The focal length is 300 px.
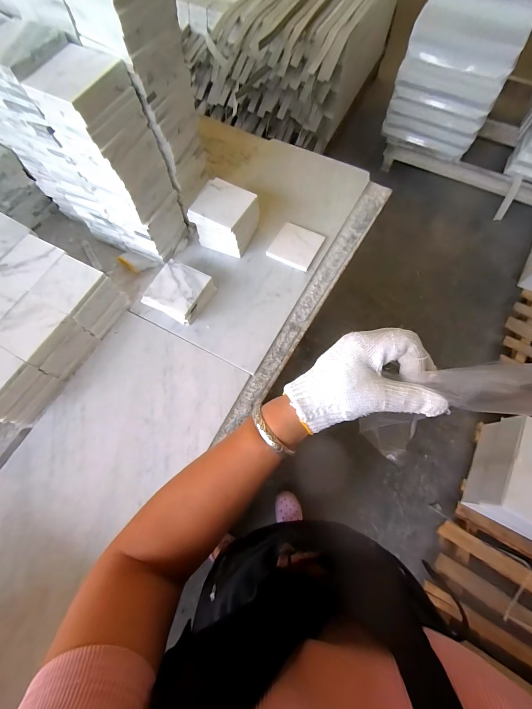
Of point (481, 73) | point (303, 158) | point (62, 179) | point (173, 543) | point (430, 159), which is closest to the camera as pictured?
point (173, 543)

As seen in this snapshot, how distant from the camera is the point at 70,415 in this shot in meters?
0.552

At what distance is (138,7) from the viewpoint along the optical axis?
14.64 inches

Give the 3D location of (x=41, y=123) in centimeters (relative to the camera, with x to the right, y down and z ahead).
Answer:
(-32.5, -33.4, 44.2)

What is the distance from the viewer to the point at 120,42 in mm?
385

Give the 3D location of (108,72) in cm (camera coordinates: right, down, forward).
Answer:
(-20.6, -36.9, 39.8)

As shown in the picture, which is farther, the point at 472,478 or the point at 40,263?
the point at 472,478

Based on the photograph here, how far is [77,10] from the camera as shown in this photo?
1.257 feet

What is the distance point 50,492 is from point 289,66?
1.694 metres

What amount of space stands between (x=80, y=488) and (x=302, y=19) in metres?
1.721

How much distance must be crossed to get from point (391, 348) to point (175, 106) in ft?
1.713

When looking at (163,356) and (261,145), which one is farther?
(261,145)

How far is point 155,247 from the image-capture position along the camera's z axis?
61.8cm

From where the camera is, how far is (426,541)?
117.6cm

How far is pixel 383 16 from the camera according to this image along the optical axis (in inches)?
55.43

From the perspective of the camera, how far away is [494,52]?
3.961 ft

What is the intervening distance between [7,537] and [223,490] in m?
0.451

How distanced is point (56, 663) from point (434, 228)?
2.236 meters

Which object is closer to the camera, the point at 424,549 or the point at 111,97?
the point at 111,97

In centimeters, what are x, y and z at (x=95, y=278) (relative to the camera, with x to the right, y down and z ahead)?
(-31.0, -13.8, 55.5)

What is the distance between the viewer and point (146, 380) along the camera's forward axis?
0.574 metres

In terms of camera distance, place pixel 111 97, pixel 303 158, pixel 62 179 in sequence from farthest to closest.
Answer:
pixel 303 158 → pixel 62 179 → pixel 111 97

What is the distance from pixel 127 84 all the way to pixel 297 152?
0.480 meters
